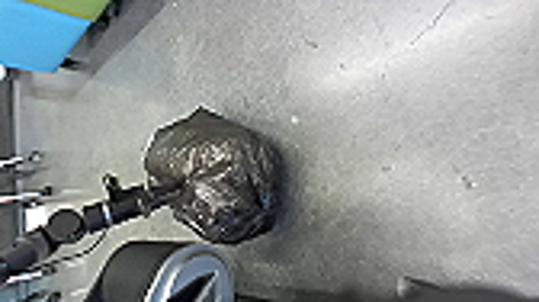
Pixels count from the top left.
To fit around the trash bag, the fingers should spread 23.3 centimeters.
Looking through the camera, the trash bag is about 59.5 centimeters away.
